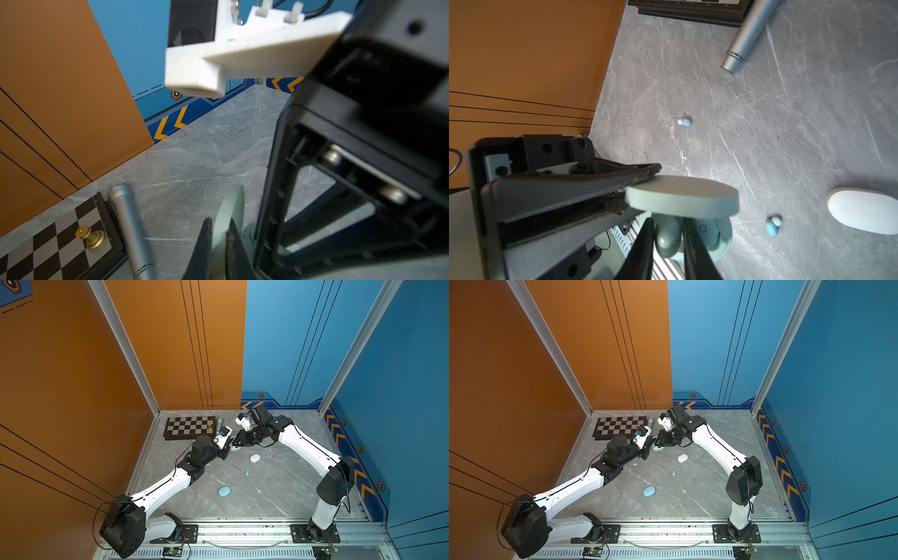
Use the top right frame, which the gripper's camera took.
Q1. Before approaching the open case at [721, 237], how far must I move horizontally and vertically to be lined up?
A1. Right 0.03 meters and down 0.00 meters

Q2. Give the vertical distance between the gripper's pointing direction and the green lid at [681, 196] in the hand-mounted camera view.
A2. Up 0.04 meters

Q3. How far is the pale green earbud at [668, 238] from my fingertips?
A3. Approximately 0.01 meters

